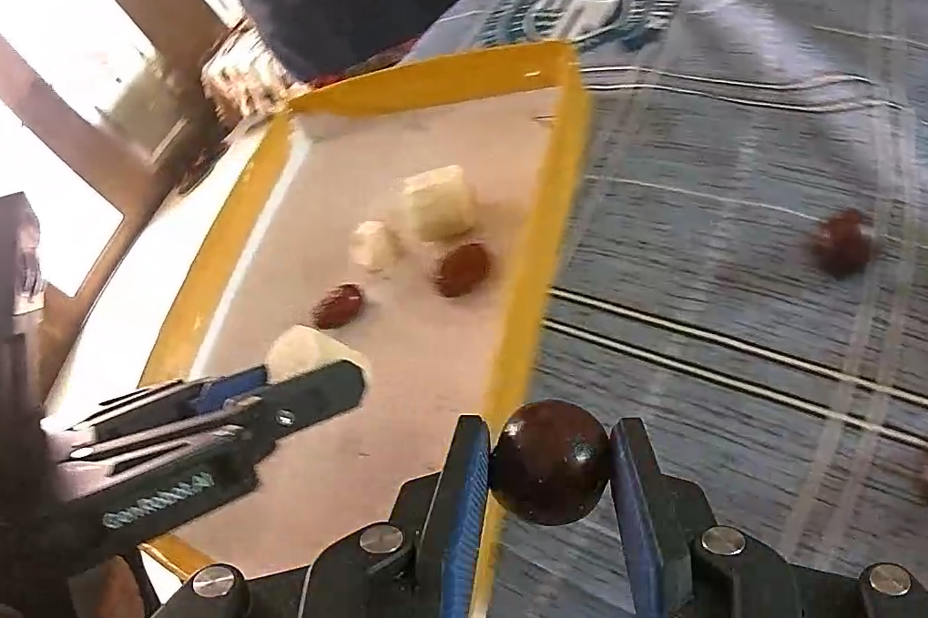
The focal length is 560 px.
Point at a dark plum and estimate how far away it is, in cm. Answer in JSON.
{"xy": [549, 459], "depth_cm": 11.1}
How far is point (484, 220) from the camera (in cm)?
29.6
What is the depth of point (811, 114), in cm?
25.9
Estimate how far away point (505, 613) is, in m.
0.19
